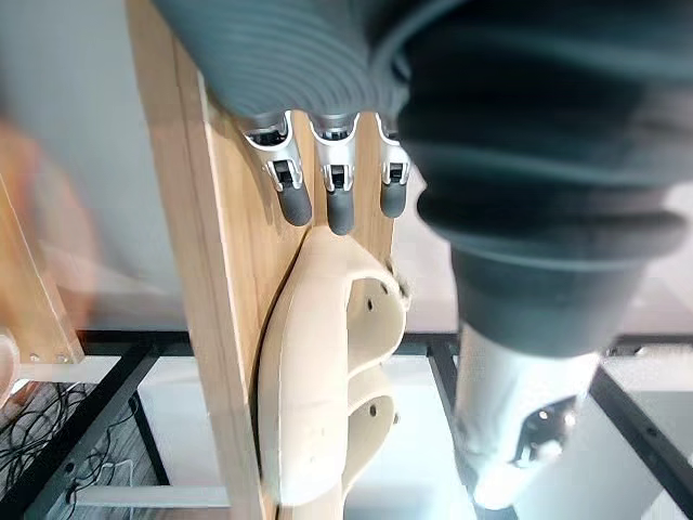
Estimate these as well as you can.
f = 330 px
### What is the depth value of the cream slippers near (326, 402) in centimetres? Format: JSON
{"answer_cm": 10.1}

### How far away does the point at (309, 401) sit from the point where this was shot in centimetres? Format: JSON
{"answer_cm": 9.9}

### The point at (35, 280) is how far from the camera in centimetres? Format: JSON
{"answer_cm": 31.1}

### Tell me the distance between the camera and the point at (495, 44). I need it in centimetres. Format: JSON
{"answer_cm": 4.3}

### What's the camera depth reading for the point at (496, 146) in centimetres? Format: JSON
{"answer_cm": 4.9}

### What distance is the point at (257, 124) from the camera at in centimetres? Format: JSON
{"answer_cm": 7.8}

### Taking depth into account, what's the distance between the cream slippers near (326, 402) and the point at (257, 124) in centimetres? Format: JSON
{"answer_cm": 8.1}

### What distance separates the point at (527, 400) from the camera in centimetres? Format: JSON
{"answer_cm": 6.1}

